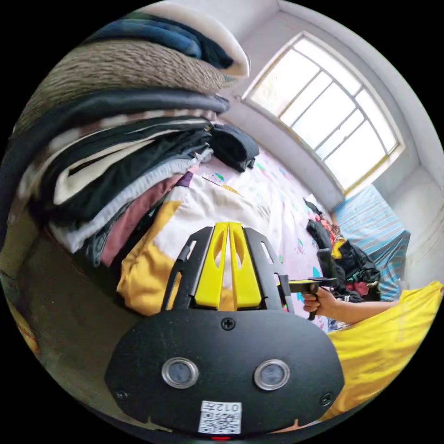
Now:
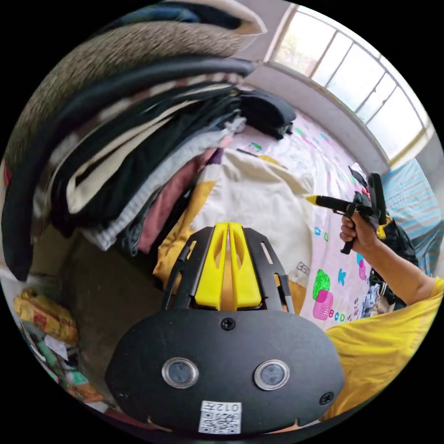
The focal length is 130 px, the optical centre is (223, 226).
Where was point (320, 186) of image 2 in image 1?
[275, 214]
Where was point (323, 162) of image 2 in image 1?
[279, 194]
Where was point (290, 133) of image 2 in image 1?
[251, 167]
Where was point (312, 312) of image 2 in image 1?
hidden
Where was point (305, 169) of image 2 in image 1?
[262, 200]
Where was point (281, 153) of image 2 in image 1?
[241, 185]
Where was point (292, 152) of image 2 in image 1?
[251, 185]
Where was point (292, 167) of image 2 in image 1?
[250, 197]
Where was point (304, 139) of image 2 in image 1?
[263, 173]
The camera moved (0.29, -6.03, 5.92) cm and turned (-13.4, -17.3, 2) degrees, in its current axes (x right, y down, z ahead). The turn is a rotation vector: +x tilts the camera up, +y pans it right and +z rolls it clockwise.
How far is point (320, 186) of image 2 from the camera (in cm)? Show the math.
Same point in image 1: (275, 214)
Lens distortion: too large to triangulate
Depth by eye ~ 87.6 cm
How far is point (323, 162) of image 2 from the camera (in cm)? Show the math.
Same point in image 1: (279, 194)
Lens distortion: too large to triangulate
Depth by eye ~ 106.6 cm
